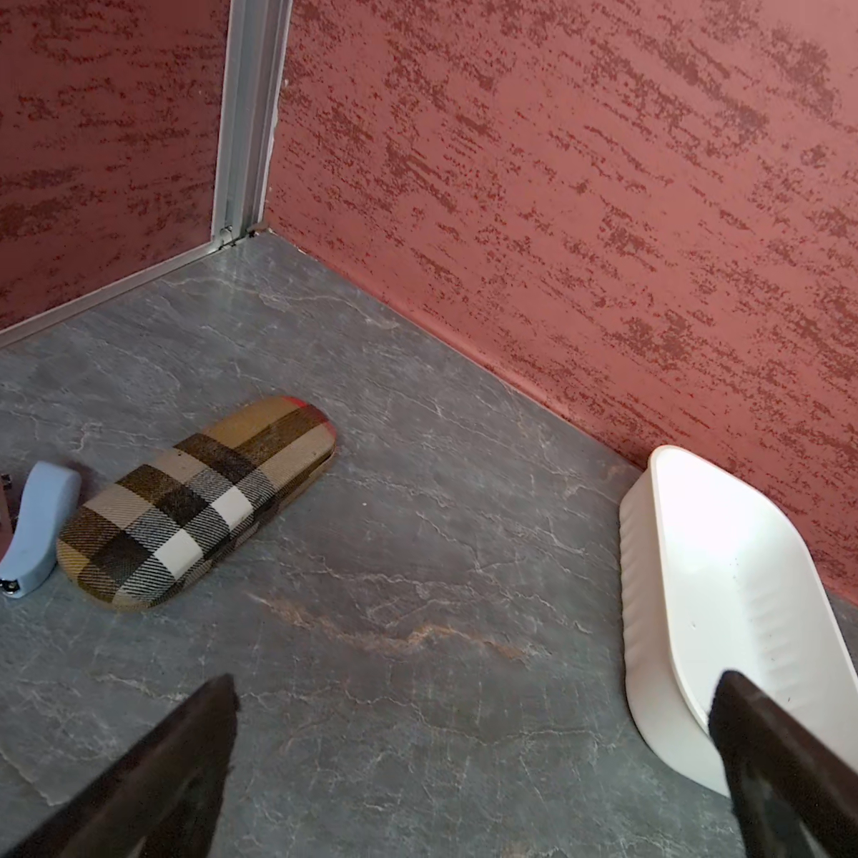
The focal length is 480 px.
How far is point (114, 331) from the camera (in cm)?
34.0
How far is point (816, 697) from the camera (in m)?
0.353
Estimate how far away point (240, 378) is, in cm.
36.3
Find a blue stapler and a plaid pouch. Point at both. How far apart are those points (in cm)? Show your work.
Blue stapler: pixel (5, 528), depth ≈ 22.0 cm
Plaid pouch: pixel (196, 500), depth ≈ 24.9 cm
Difference in the image plane ≈ 7.1 cm
Depth difference = 24.9 - 22.0 = 2.9 cm
Distance = sqrt(difference in the image plane^2 + depth difference^2) = sqrt(7.1^2 + 2.9^2) = 7.7 cm
